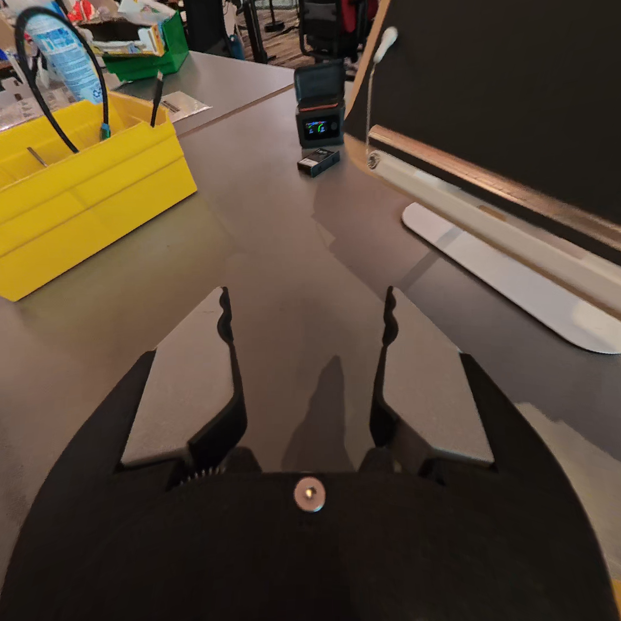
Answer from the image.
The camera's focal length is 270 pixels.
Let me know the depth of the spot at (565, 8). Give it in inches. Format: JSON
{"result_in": 5.3}
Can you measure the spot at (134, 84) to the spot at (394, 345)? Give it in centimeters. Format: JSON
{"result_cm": 118.2}
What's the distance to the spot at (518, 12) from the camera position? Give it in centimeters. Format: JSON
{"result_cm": 14.8}
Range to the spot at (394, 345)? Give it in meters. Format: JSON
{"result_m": 0.093}
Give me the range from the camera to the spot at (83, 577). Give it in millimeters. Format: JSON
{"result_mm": 40}
